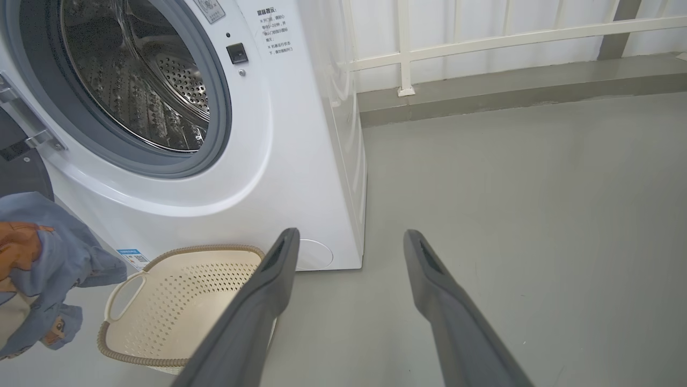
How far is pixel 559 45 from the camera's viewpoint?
0.991 metres

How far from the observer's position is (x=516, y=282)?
0.474m

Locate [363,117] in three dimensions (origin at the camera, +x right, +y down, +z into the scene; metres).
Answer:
(0.087, -0.293, 1.050)

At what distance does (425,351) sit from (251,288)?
0.448 metres

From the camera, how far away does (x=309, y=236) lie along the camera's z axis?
0.494 meters

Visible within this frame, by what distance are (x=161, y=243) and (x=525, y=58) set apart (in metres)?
1.376

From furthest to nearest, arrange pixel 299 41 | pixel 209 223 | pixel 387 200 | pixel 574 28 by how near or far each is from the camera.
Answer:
pixel 574 28, pixel 387 200, pixel 209 223, pixel 299 41

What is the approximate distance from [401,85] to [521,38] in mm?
433

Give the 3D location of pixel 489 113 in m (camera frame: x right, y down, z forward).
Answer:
(0.549, -0.289, 0.971)

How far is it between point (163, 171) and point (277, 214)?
0.680ft

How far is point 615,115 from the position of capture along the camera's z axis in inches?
31.45

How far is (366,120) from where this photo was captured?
1.057 m

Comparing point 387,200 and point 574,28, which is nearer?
point 387,200

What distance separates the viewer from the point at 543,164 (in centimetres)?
70.0

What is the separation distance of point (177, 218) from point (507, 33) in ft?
3.794

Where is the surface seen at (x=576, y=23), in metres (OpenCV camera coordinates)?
(0.829, -0.591, 0.887)

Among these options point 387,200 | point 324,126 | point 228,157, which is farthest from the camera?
point 387,200

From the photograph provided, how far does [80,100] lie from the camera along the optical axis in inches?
16.77

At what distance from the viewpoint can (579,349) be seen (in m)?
0.375

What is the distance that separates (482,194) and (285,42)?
0.587 m

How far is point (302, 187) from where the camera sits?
419 mm

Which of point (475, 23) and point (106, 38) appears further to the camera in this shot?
point (475, 23)
